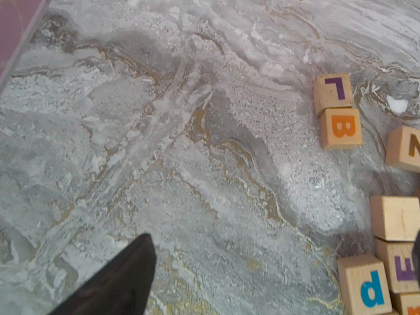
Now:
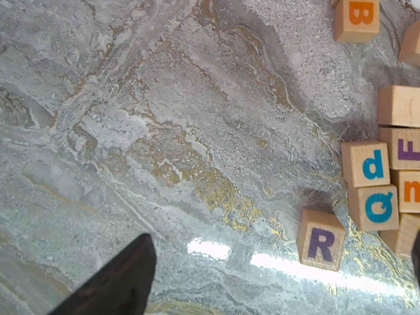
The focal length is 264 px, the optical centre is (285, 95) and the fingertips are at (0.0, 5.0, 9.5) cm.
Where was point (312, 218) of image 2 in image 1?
out of view
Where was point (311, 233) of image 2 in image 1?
out of view
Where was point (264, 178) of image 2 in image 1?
[257, 308]
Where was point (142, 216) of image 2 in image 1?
out of view
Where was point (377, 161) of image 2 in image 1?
[375, 285]
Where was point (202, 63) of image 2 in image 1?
[193, 180]
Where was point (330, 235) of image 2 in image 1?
out of view
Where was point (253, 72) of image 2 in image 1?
[243, 185]
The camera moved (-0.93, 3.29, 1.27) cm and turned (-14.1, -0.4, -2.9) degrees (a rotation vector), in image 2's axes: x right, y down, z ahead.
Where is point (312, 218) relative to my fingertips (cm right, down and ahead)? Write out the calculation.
In image 1: out of view, so can't triangulate
Estimated depth ≈ 20.3 cm
Right of the camera ≈ 2.1 cm
Down from the camera ≈ 8.9 cm
From the fingertips = (right, down, depth) - fingertips = (2.1, 8.9, 20.3) - (0.0, 5.0, 9.5) = (2.1, 3.9, 10.8) cm
Would the fingertips close on that exact spot? no
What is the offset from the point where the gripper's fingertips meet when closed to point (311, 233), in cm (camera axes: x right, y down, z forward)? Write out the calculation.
In image 1: out of view, so can't triangulate
Estimated depth ≈ 19.3 cm
Right of the camera ≈ 1.9 cm
Down from the camera ≈ 9.5 cm
From the fingertips = (right, down, depth) - fingertips = (1.9, 9.5, 19.3) - (0.0, 5.0, 9.5) = (1.9, 4.5, 9.8) cm
Would the fingertips close on that exact spot? no
